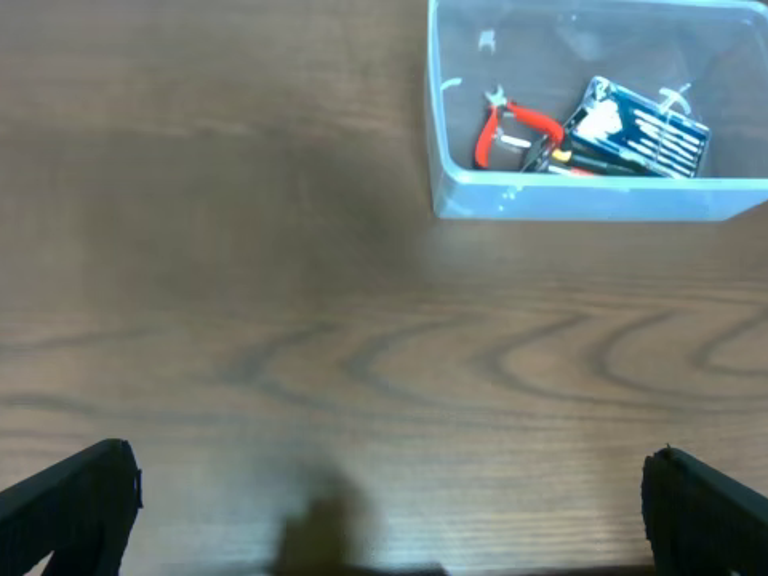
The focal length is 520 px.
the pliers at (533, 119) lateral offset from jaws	right by 12.9 centimetres
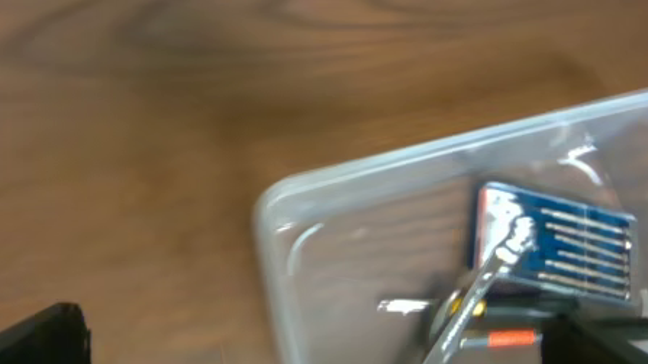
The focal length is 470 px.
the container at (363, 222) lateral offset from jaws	right by 3.5 centimetres
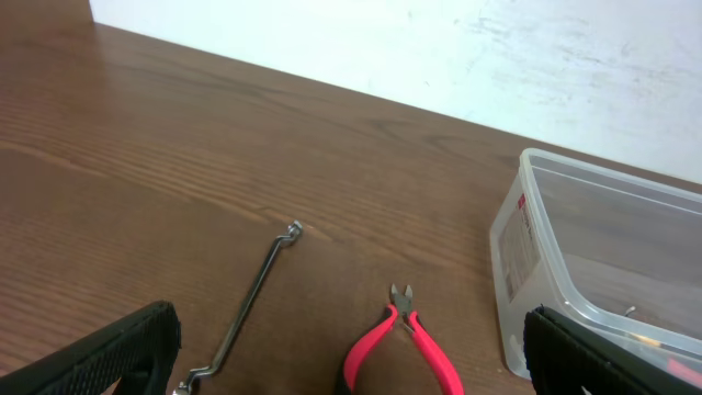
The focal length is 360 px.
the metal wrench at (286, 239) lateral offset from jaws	left by 5.8 centimetres
